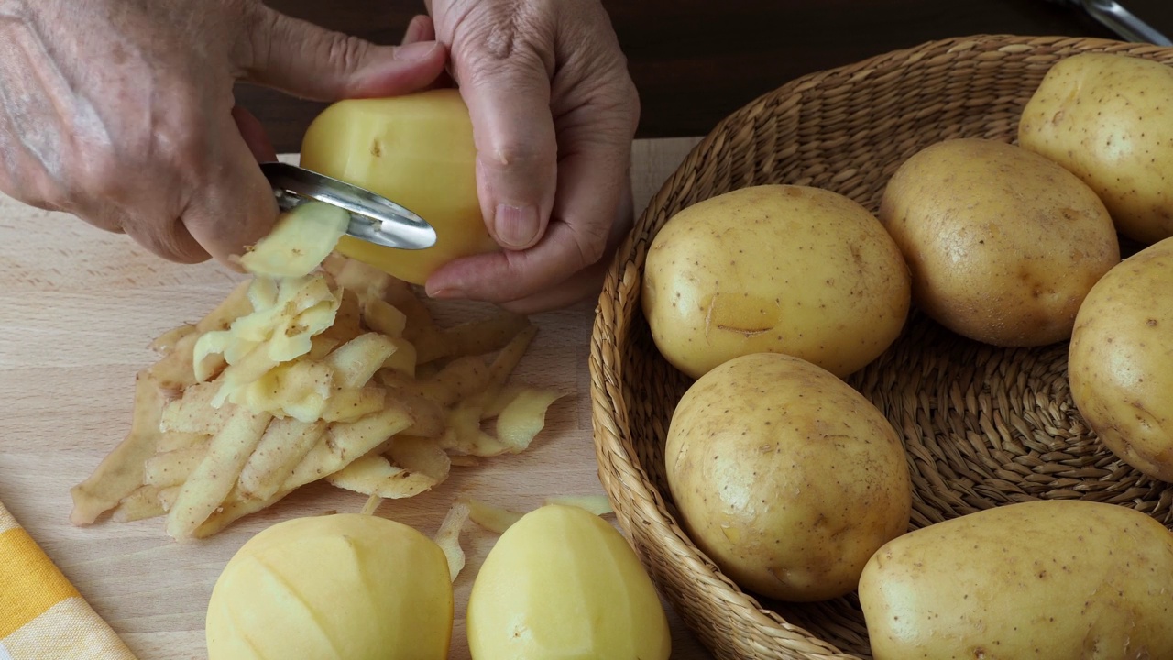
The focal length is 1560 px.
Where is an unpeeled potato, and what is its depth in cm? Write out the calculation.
Location: (774, 280)
Edges: (645, 282), (908, 280)
Apparent size = √((908 − 645)² + (282 − 280)²) = 263 px
Physical size ≈ 8.8 cm
Distance = focal length × physical size / apparent size = 1560 × 8.8 / 263 = 52.2 cm
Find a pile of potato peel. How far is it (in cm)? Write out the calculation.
Location: (310, 401)
Edges: (74, 489), (535, 334)
Apparent size = √((535 − 74)² + (489 − 334)²) = 486 px
Physical size ≈ 17.1 cm
Distance = focal length × physical size / apparent size = 1560 × 17.1 / 486 = 54.9 cm
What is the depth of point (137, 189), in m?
0.51
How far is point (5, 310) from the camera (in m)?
0.61
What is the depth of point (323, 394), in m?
0.53
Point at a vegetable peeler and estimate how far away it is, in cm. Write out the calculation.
Location: (352, 200)
Edges: (260, 167), (434, 242)
Apparent size = √((434 − 260)² + (242 − 167)²) = 189 px
Physical size ≈ 6.4 cm
Distance = focal length × physical size / apparent size = 1560 × 6.4 / 189 = 52.8 cm
